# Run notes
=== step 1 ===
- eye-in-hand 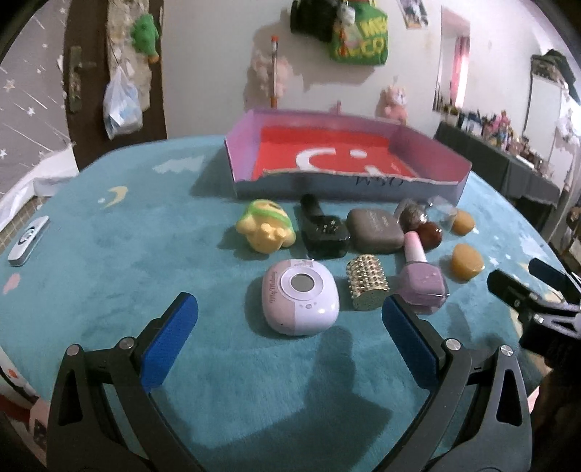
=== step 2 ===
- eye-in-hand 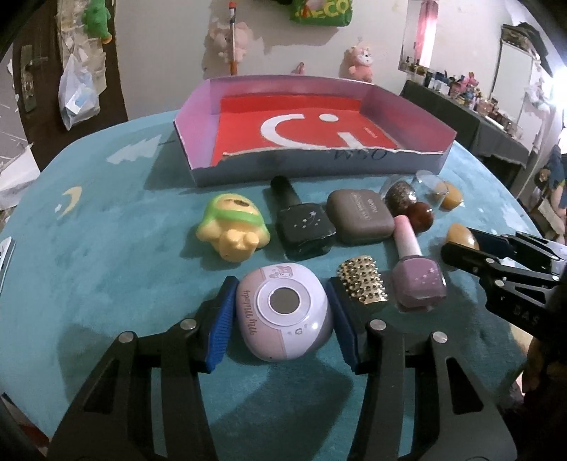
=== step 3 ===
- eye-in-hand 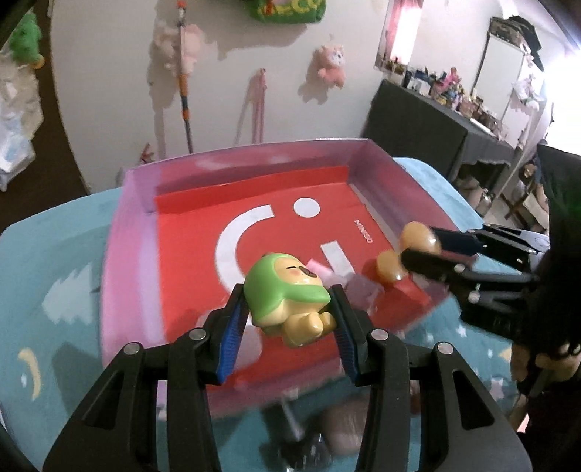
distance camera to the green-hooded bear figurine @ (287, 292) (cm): 9.1
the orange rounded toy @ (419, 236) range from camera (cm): 15.8
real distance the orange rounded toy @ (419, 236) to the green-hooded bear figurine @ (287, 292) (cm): 12.3
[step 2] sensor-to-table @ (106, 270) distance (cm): 12.7
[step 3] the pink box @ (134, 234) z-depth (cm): 18.6
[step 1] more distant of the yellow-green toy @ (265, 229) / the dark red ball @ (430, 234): dark red ball
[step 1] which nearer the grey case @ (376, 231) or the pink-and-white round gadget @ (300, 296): pink-and-white round gadget
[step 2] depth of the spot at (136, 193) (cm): 18.9
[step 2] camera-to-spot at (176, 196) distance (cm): 18.5
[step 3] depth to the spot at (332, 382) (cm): 15.7
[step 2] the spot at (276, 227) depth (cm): 16.0
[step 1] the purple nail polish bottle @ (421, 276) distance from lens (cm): 13.7
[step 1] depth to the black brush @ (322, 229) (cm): 17.5
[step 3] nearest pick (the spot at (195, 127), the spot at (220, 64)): spot at (220, 64)
